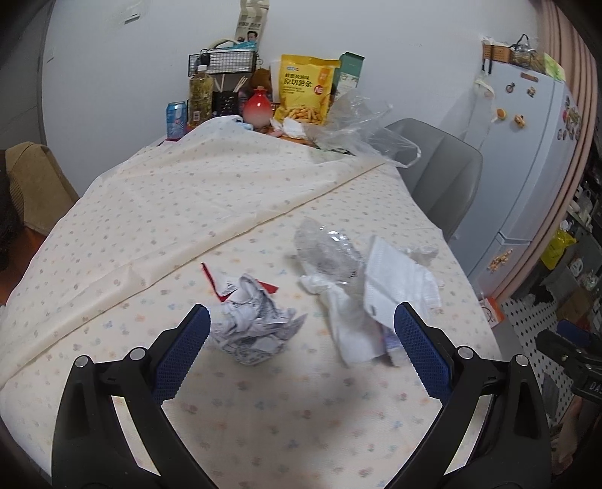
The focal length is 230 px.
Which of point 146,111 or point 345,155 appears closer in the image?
point 345,155

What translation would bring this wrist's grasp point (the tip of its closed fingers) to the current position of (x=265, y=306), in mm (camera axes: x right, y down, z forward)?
(-26, 12, 32)

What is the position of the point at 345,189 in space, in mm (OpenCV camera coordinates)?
(87, -103, 446)

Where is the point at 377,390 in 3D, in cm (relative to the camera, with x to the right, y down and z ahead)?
(6.8, 13.2, 16.5)

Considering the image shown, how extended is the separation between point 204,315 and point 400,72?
1195 millimetres

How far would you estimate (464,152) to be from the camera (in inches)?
23.98

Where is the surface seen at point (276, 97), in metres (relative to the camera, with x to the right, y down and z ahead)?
(-0.094, -0.549, 0.763)

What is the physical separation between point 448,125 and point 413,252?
3.884ft

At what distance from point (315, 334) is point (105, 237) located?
0.305 meters

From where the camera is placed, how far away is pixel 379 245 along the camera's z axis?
0.198m

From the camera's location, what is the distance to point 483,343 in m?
0.206

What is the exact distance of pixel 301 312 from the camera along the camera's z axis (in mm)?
220

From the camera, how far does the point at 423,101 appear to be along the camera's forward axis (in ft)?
2.922

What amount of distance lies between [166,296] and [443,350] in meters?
0.234

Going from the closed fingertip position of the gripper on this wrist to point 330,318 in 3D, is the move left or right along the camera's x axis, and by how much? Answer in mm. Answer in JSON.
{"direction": "right", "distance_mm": 28}

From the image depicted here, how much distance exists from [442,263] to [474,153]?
1.864 feet

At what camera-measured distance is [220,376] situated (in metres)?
0.158

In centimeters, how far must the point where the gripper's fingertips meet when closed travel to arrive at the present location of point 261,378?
9.0

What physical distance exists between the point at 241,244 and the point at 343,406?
0.213 m

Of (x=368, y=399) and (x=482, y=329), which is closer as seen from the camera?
(x=368, y=399)

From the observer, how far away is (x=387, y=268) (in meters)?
0.185

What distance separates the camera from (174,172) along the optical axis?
38.9cm

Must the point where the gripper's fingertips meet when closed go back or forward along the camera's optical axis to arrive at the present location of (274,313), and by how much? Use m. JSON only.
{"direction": "forward", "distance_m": 0.030}

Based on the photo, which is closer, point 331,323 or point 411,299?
point 411,299

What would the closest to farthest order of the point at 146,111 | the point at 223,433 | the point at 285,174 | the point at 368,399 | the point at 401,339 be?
the point at 401,339 < the point at 223,433 < the point at 368,399 < the point at 285,174 < the point at 146,111

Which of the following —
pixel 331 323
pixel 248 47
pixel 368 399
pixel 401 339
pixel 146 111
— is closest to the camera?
pixel 401 339

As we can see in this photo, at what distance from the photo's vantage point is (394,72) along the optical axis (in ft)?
2.618
